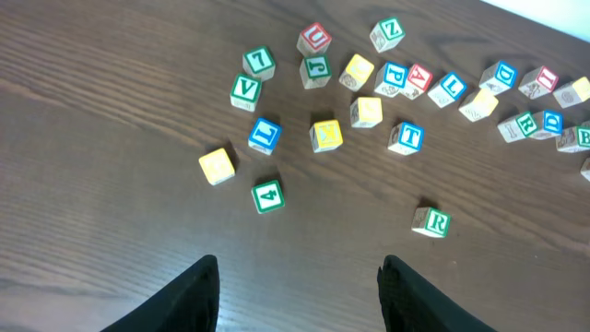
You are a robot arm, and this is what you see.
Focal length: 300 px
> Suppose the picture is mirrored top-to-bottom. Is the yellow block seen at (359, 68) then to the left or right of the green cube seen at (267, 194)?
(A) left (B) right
(B) right
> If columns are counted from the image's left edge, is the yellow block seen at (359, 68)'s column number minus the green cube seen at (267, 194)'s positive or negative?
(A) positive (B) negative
(A) positive
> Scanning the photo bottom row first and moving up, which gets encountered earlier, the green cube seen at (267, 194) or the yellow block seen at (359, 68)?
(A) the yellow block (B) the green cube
(B) the green cube
